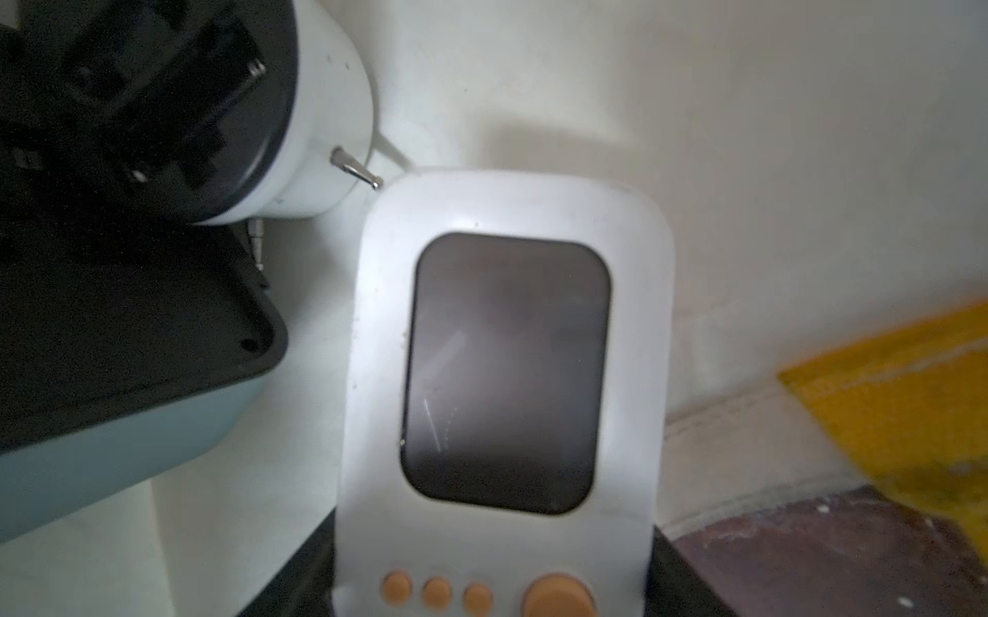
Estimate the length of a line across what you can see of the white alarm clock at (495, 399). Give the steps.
Physical size: about 6.5 cm
Opposite edges: (347, 387), (664, 414)
Size in pixels = sqrt((664 - 347)^2 + (414 - 387)^2) = 318 px
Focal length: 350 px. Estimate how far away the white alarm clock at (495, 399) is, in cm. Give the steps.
Depth = focal length * physical size / size in pixels = 350 * 6.5 / 318 = 7.2 cm
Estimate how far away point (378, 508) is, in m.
0.071
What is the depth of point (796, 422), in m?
0.107
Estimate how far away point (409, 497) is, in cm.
7.1
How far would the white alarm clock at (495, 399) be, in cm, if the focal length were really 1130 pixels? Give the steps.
Depth = focal length * physical size / size in pixels = 1130 * 6.5 / 318 = 23.1 cm
